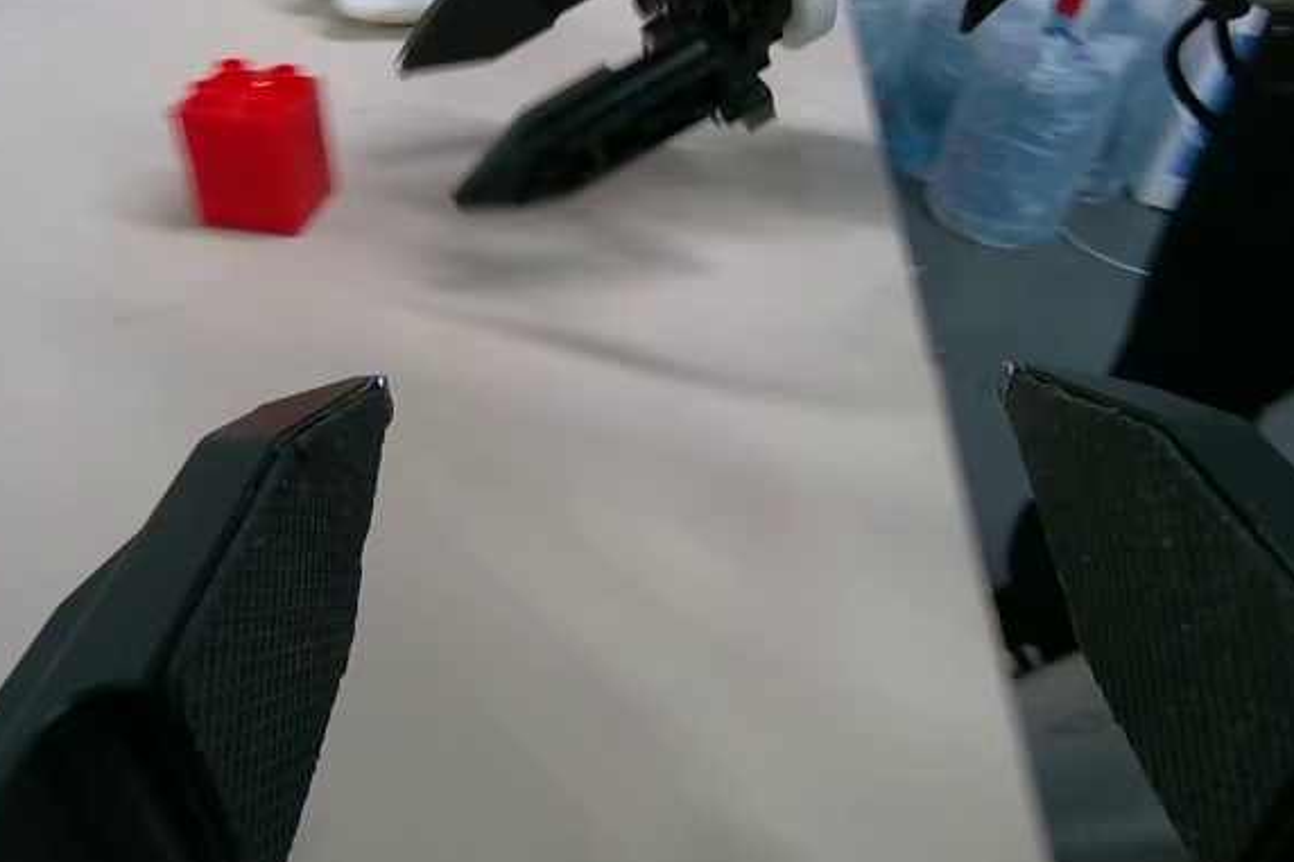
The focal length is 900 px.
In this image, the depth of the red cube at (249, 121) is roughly 23 cm.
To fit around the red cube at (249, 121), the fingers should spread 4 cm.
